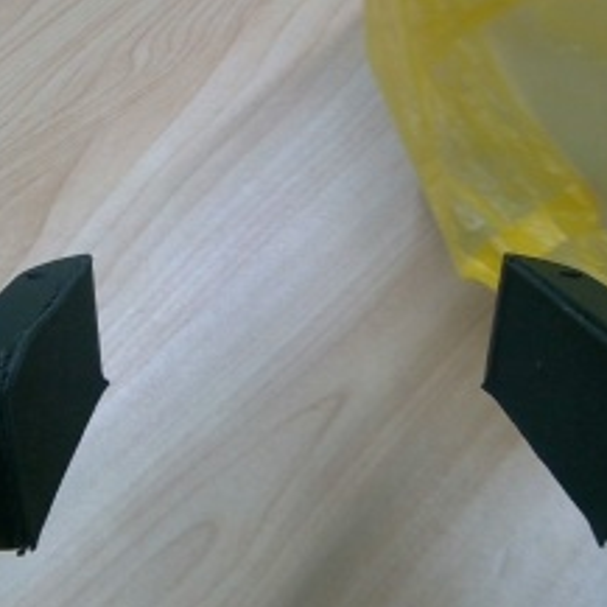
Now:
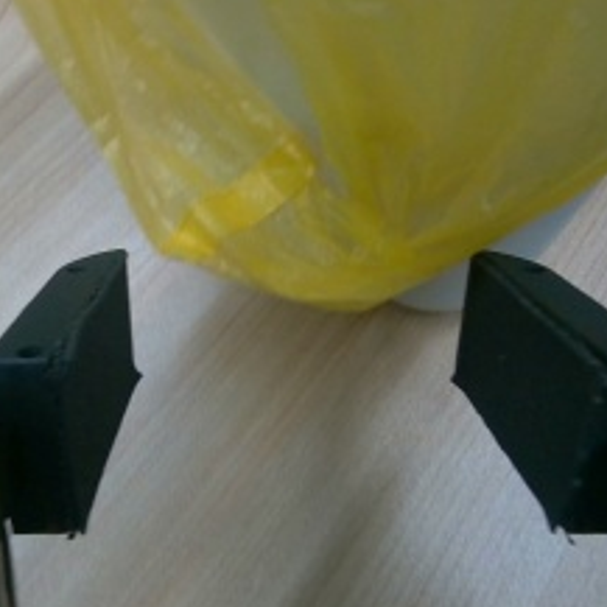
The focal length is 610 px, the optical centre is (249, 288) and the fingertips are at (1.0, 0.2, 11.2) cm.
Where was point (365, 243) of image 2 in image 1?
out of view
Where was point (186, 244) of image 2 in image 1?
[480, 271]
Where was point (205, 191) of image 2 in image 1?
[500, 227]
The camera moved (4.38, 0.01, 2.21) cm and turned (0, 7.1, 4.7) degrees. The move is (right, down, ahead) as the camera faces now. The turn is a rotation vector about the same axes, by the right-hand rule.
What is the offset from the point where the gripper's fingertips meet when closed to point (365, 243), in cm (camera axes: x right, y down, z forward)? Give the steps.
Same point in image 1: out of view, so can't triangulate
Depth by eye ≈ 10.5 cm
Right of the camera = (x - centre x) · depth / focal length = (365 - 249) · 10.5 / 610 = 2.0 cm
Down from the camera = (y - centre y) · depth / focal length = (243 - 288) · 10.5 / 610 = -0.8 cm
From the fingertips = (right, down, depth) - fingertips = (2.0, -0.8, 10.5) - (1.0, 0.2, 11.2) = (1.0, -1.0, -0.7) cm
If I closed now, would that point be between the fingertips? maybe
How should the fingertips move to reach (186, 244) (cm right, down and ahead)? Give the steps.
Same point in image 1: (480, 271)
Lens distortion: small
With the camera's turn undone = (480, 271) rotated by (0, -7.1, -4.7) degrees = (395, 256)
Shift in x = 395 - 186 = 209 px
Pixels from centre = 395 - 249 = 146 px
Depth = (focal length · move right - pixels from centre · move ahead) / shift = (610 · 4.38 - 146 · 2.21) / 209 = (2671.8 - 322.66) / 209 = 2349.14 / 209 = 11.2 cm
Right of the camera = (x - centre x) · depth / focal length = (186 - 249) · 11.2 / 610 = -1.2 cm
Down from the camera = (y - centre y) · depth / focal length = (244 - 288) · 11.2 / 610 = -0.8 cm
From the fingertips = (right, down, depth) - fingertips = (-1.2, -0.8, 11.2) - (1.0, 0.2, 11.2) = (-2.2, -1.0, 0.0) cm
If I closed now, would that point be between the fingertips? maybe
